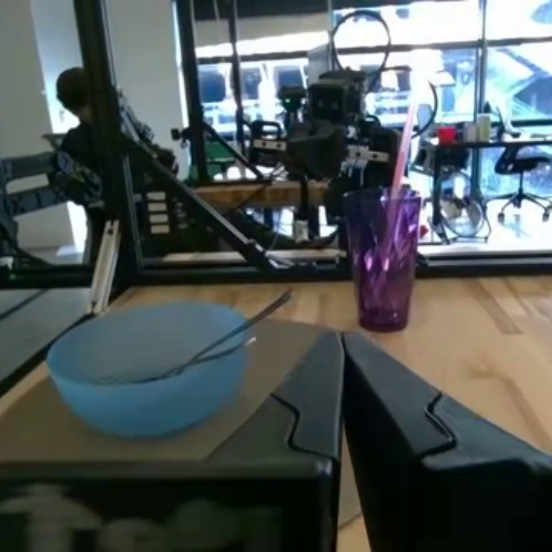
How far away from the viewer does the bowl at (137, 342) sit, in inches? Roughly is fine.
20
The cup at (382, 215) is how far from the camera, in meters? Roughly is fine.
0.54
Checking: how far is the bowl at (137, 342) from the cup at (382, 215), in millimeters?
286
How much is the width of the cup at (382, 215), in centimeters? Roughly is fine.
7
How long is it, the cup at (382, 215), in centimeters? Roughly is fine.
16
